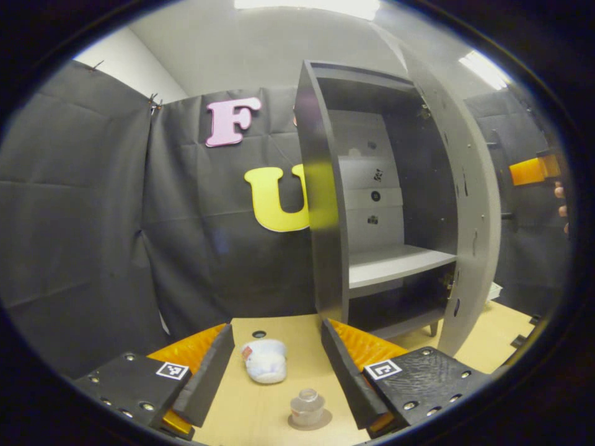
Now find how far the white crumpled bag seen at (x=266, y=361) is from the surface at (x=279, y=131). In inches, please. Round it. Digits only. 41
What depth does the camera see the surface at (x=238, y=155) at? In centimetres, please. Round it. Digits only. 83
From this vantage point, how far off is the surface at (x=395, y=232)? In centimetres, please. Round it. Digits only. 71
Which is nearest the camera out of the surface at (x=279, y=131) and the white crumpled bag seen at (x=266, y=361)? white crumpled bag seen at (x=266, y=361)
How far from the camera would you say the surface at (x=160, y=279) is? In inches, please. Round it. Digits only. 28
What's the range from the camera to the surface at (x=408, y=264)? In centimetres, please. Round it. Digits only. 45
